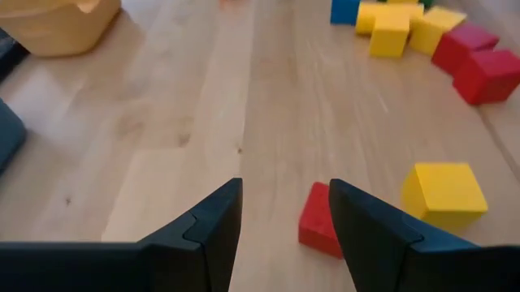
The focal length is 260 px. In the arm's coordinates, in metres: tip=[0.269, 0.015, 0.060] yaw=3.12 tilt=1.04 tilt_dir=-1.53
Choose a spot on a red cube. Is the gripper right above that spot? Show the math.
Red cube: pixel (318, 219)
Going straight down, the gripper lands at: (290, 247)
Error right in the picture ≈ 0.016 m
Error up in the picture ≈ 0.006 m
Picture right, in the arm's axes = (cos(yaw), sin(yaw)) = (cos(3.12), sin(3.12)) = (-1.000, 0.022)
Picture up, in the arm's axes = (-sin(yaw), cos(yaw)) = (-0.022, -1.000)
Move = error right · picture right + error up · picture up = 0.016 · (-1.000, 0.022) + 0.006 · (-0.022, -1.000) = (-0.016, -0.006) m
Goal = tip + move = (0.269, 0.015) + (-0.016, -0.006) = (0.253, 0.009) m
Length of the move = √((-0.016)² + (-0.006)²) = 0.017 m
Lined up (within 0.02 m)? 0.017 < 0.02, so yes
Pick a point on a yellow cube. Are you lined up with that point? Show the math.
Yellow cube: pixel (444, 193)
Going straight down, the gripper lands at: (290, 247)
Error right in the picture ≈ 0.084 m
Error up in the picture ≈ 0.016 m
Picture right, in the arm's axes = (cos(yaw), sin(yaw)) = (cos(3.12), sin(3.12)) = (-1.000, 0.022)
Picture up, in the arm's axes = (-sin(yaw), cos(yaw)) = (-0.022, -1.000)
Move = error right · picture right + error up · picture up = 0.084 · (-1.000, 0.022) + 0.016 · (-0.022, -1.000) = (-0.084, -0.014) m
Goal = tip + move = (0.269, 0.015) + (-0.084, -0.014) = (0.185, 0.001) m
Length of the move = √((-0.084)² + (-0.014)²) = 0.085 m
Lined up (within 0.02 m)? 0.085 ≥ 0.02, so no
